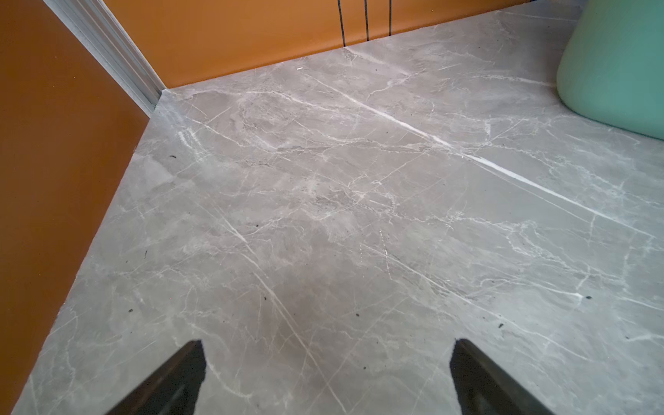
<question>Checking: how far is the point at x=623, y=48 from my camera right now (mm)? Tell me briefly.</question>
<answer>Relative to the camera, the point at x=623, y=48 sits at a depth of 191 millimeters.</answer>
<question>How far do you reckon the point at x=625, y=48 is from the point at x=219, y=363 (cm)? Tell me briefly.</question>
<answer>The point at x=625, y=48 and the point at x=219, y=363 sit about 37.1 centimeters from each other.</answer>
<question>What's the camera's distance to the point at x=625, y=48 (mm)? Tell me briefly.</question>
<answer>The camera is separated from the point at x=625, y=48 by 190 millimeters.</answer>
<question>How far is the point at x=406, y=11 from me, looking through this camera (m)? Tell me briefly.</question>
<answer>Looking through the camera, the point at x=406, y=11 is about 0.388 meters away.</answer>
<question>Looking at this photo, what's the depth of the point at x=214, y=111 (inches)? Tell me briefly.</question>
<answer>Relative to the camera, the point at x=214, y=111 sits at a depth of 14.4 inches.</answer>
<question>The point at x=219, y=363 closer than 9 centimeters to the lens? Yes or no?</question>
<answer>No.</answer>
